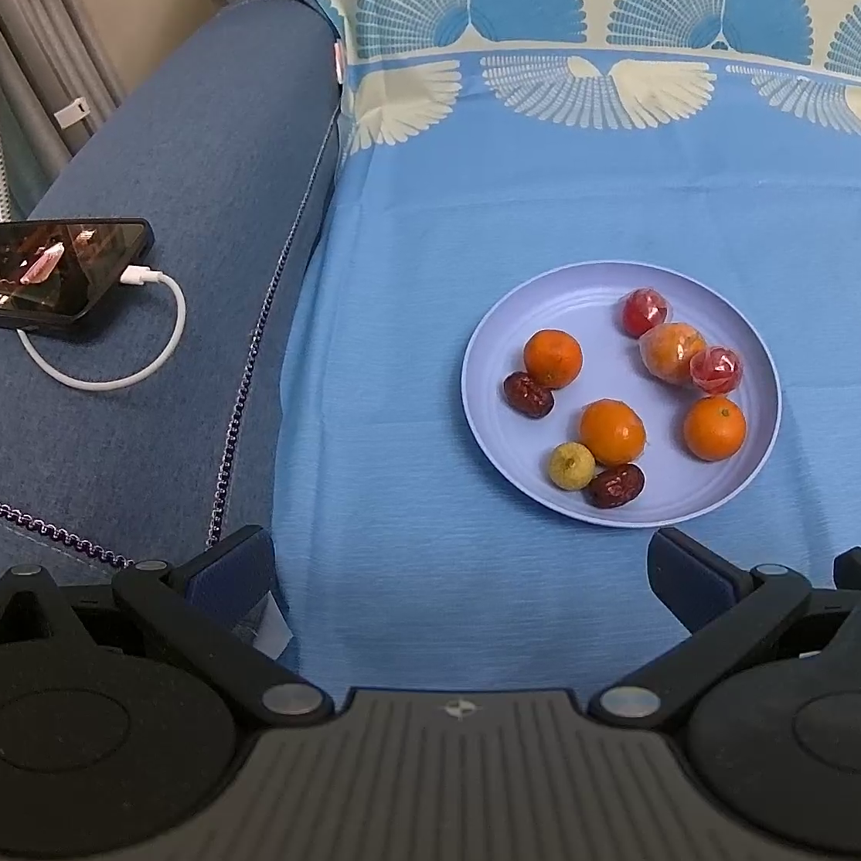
Operator: Would the orange near (612, 432) have to move rightward in the picture to reach its centre?
Robot: No
Operator: Suppose a gap were cut just big enough for the orange near (612, 432) to drop through. Could the round pale-lavender plastic plate near (578, 300) be dropped through it?
Robot: No
Operator: If you need the shorter item, which of the round pale-lavender plastic plate near (578, 300) or the orange near (612, 432) should you not choose?
Robot: The round pale-lavender plastic plate
